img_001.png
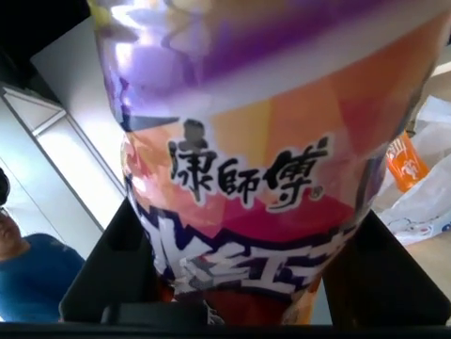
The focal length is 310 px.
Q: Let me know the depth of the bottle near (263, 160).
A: 5.8 centimeters.
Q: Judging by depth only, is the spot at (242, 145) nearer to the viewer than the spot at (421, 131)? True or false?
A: True.
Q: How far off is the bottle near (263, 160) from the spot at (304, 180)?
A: 1.0 centimeters.
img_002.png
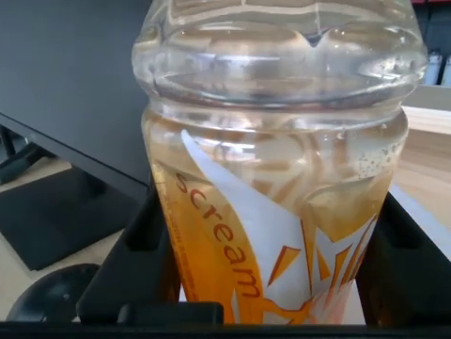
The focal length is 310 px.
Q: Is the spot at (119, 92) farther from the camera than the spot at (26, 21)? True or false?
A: False.
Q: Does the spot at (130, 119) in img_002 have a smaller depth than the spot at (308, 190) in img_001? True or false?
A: False.
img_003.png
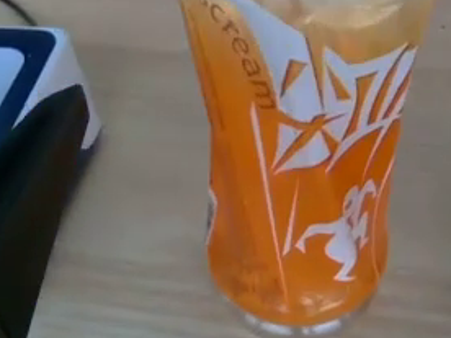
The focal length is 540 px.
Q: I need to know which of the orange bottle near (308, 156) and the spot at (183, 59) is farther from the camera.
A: The spot at (183, 59).
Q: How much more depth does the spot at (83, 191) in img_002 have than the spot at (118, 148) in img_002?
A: 18.9 centimeters.
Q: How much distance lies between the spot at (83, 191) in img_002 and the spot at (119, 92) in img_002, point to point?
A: 25.0 centimeters.
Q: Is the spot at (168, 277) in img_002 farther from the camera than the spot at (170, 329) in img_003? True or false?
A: False.
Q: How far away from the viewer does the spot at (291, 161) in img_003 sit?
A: 13.7 centimeters.
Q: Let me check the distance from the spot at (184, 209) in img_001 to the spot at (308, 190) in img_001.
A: 2.6 centimeters.
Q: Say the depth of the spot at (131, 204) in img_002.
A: 43.0 centimeters.
